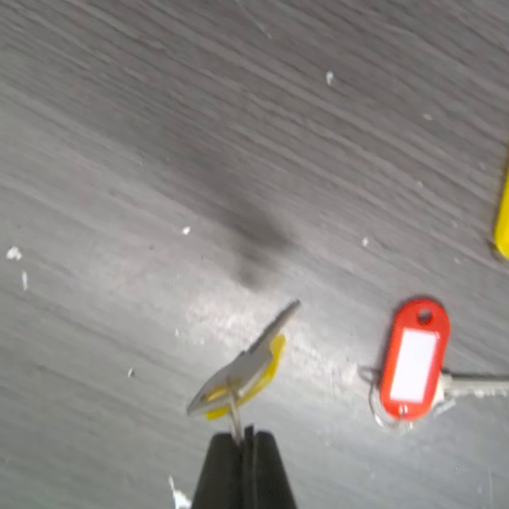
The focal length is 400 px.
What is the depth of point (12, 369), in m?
0.174
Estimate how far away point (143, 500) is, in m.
0.191
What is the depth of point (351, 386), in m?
0.171
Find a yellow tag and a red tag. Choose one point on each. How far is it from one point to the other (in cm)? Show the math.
Yellow tag: at (281, 340), depth ≈ 16.3 cm
Red tag: at (421, 332), depth ≈ 15.8 cm
Gap in the image plane ≈ 5.5 cm
Depth gap = 16.3 - 15.8 = 0.5 cm
Straight-line distance = √(gap in the image plane² + depth gap²) = √(5.5² + 0.5²) = 5.5 cm
